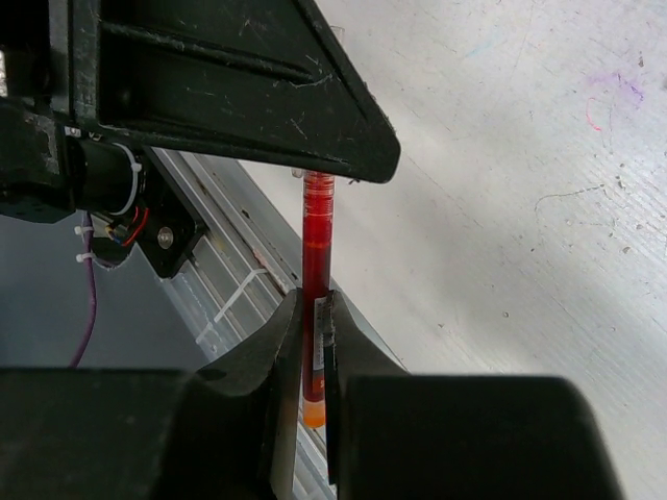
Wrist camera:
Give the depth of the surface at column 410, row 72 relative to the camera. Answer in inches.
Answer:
It's 10.0 inches away.
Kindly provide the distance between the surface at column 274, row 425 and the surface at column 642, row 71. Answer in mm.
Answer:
Roughly 231 millimeters.
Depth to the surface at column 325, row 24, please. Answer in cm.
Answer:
Somewhere near 10.2 centimeters.
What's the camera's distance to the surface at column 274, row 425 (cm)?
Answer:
Roughly 8.4 centimeters.
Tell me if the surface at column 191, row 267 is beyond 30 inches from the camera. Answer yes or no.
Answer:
no
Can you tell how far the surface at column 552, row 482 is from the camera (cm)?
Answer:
The surface at column 552, row 482 sits about 3.0 centimeters away.
